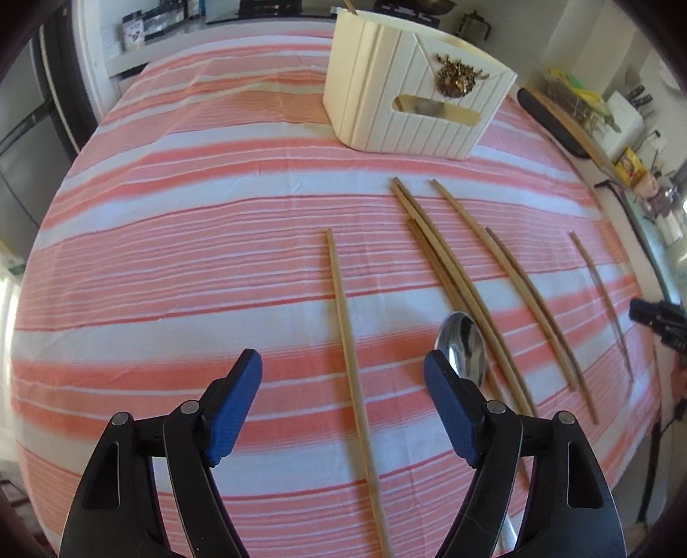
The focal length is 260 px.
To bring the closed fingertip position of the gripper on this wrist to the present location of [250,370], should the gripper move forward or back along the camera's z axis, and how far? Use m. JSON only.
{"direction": "back", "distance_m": 0.031}

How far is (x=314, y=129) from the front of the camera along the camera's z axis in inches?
9.01

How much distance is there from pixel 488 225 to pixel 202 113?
0.318 m

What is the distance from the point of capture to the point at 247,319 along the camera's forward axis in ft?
0.472

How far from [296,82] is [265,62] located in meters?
0.119

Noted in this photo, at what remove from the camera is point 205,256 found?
0.155 metres

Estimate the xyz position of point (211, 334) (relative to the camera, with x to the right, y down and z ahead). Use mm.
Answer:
(-73, 28, 136)

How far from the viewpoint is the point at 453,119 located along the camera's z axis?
0.197m

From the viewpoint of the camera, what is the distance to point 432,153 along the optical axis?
23.7 centimetres

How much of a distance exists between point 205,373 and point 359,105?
0.225 m

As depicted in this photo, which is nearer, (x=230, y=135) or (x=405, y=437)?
(x=405, y=437)

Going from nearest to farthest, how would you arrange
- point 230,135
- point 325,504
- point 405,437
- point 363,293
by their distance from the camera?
point 325,504 < point 405,437 < point 363,293 < point 230,135

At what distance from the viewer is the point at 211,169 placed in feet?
0.611

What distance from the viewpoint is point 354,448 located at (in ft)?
0.400

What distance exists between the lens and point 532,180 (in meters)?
0.276

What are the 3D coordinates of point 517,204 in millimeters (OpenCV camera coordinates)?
(196, -89, 240)

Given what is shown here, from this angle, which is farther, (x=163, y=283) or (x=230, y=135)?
(x=230, y=135)

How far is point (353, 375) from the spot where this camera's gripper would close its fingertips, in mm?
20

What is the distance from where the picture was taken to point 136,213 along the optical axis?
0.523 ft

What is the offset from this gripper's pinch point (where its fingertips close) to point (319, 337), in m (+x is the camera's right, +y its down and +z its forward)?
(-0.012, -0.005, 0.016)

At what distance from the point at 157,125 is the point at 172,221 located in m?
0.169

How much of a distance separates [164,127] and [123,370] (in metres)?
0.251

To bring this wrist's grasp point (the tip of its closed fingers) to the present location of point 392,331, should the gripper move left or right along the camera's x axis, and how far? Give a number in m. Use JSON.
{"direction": "right", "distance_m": 0.031}

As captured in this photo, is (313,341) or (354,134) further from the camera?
(354,134)

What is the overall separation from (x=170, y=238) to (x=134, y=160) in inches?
4.90

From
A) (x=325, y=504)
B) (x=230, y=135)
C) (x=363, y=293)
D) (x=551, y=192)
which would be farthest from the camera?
(x=551, y=192)

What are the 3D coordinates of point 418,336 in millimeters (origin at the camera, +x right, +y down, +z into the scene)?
(48, 32, 157)
